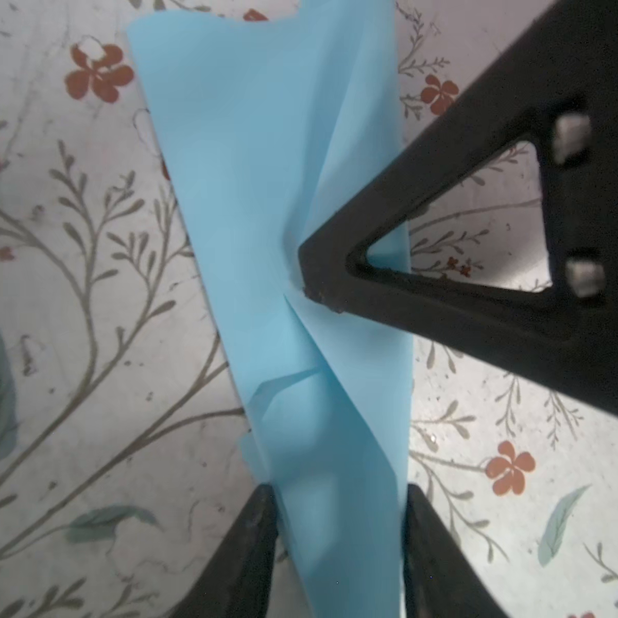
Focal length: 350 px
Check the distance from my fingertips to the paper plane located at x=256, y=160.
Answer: roughly 3.7 inches
